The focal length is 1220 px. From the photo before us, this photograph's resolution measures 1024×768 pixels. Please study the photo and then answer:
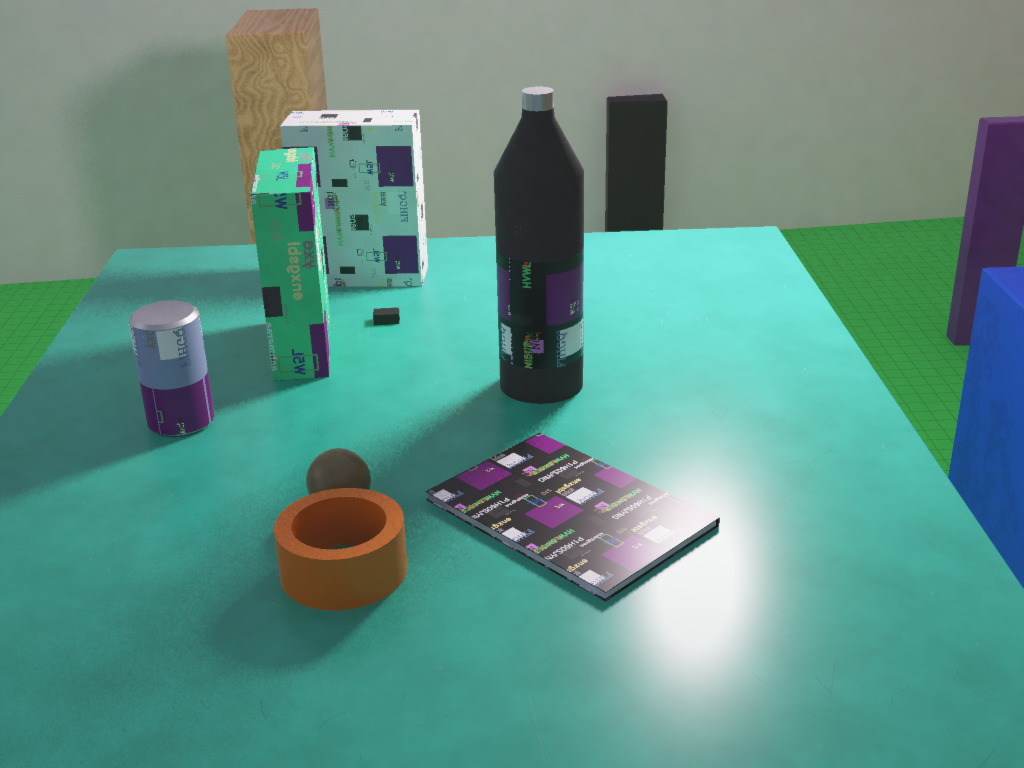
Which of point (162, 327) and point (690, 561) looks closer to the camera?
point (690, 561)

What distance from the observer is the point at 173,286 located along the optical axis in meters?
1.561

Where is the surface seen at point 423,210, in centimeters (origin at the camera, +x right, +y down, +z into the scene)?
(-11.2, -22.0, 155.4)

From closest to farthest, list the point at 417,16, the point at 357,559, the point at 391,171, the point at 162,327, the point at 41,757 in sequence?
the point at 41,757 < the point at 357,559 < the point at 162,327 < the point at 391,171 < the point at 417,16

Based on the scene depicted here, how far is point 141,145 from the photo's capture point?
3739mm

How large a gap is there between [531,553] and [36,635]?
15.40 inches

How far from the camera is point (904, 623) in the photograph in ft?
3.043

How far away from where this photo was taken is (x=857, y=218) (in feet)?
13.717

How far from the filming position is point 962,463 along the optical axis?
2.339 m

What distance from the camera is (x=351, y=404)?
4.145 feet

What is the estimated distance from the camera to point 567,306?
1215mm

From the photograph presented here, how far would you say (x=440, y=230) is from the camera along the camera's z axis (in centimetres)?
399.4

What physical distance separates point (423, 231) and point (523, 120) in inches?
16.50

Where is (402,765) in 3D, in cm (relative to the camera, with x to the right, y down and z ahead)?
(-7.2, 25.2, 80.8)

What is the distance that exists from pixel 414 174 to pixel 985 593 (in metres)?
0.824

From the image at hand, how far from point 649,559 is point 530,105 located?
44.2 cm

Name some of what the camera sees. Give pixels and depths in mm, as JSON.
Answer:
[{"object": "box", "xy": [367, 193], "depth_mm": 1488}, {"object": "can", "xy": [172, 368], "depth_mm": 1172}]

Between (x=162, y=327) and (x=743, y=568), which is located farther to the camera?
(x=162, y=327)
